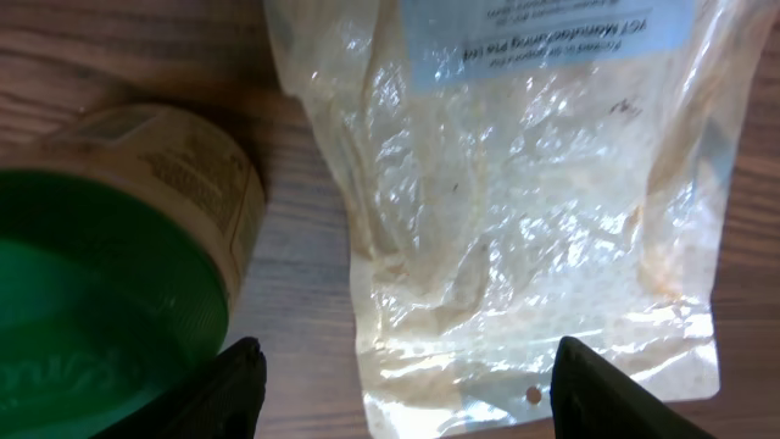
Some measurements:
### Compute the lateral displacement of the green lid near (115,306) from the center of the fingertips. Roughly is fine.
left 5 centimeters

